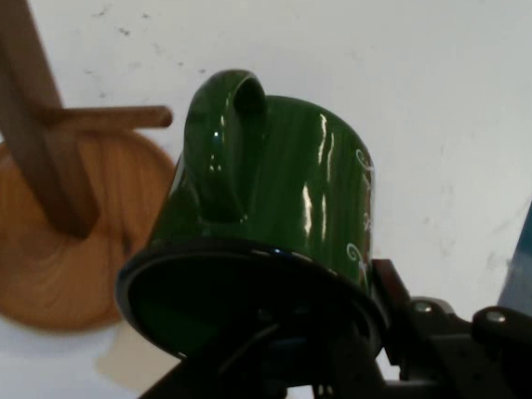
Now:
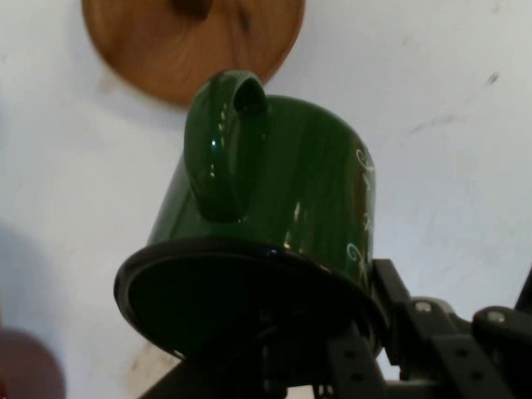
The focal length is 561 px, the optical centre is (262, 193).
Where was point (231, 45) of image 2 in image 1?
[109, 269]
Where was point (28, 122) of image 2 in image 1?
out of view
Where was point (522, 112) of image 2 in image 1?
hidden
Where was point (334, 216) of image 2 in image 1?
moved
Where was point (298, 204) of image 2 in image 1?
moved
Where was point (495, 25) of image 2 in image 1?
hidden
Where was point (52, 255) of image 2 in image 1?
out of view
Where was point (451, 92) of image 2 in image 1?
hidden
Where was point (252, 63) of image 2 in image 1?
hidden
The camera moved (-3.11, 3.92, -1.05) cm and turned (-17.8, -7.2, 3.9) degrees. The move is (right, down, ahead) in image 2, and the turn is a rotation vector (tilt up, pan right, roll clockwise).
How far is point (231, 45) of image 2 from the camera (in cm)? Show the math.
In image 1: (109, 269)
Lens distortion: small
Without the rotation = (109, 269) rotated by (17.8, 7.2, -3.9) degrees = (182, 101)
Disparity in y = 101 - 45 = 56 px
Pixels from centre = 101 - 193 = -92 px
Depth = (focal length * move down - pixels from centre * move ahead) / disparity = (561 * 3.92 - (-92) * (-1.05)) / 56 = (2199.12 - 96.6) / 56 = 2102.52 / 56 = 37.5 cm
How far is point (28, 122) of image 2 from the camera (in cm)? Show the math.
In image 1: out of view, so can't triangulate
Depth ≈ 38.7 cm
